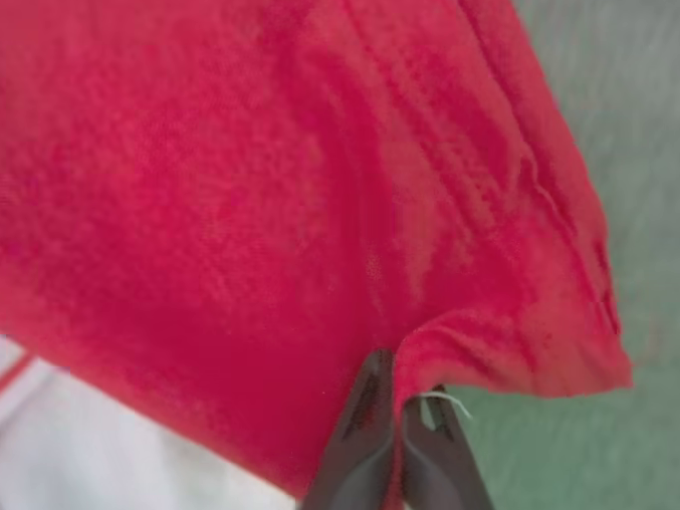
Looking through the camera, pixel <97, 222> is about 114 mm away.
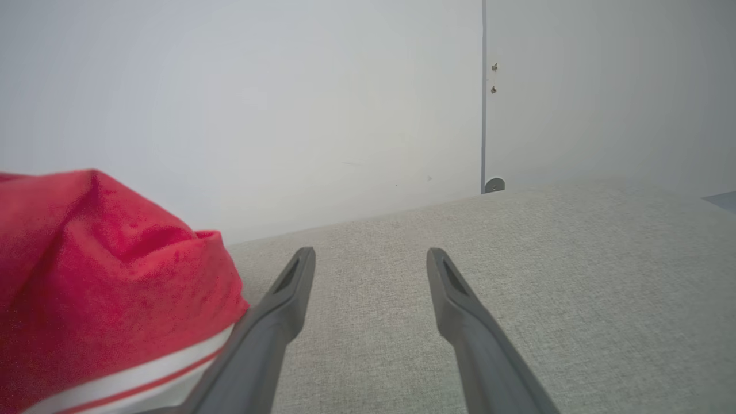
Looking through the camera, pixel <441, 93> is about 471 mm away.
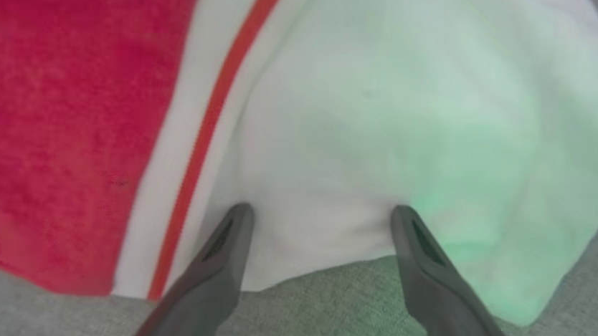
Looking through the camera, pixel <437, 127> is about 100 mm away.
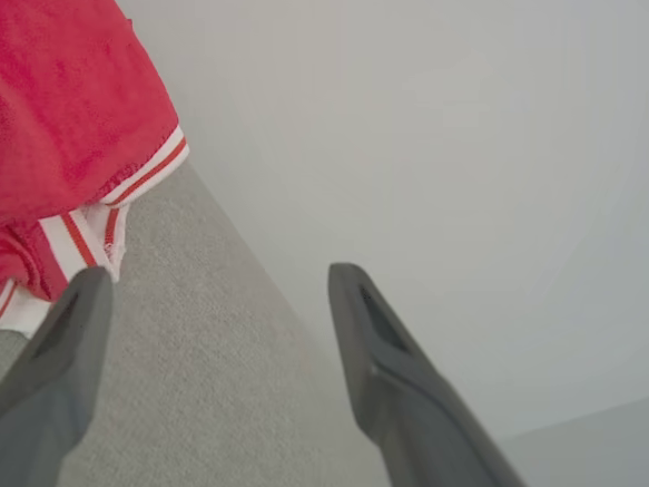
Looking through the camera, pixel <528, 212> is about 666 mm away.
